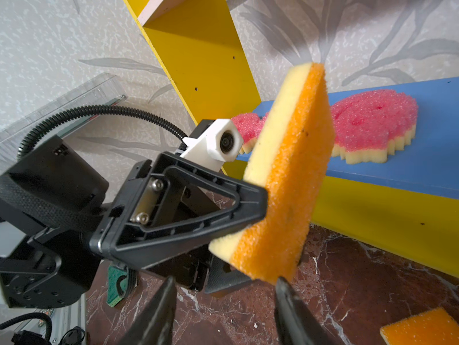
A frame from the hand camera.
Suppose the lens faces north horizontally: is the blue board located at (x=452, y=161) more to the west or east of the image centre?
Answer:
East
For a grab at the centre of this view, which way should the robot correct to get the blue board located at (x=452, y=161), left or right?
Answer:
Right
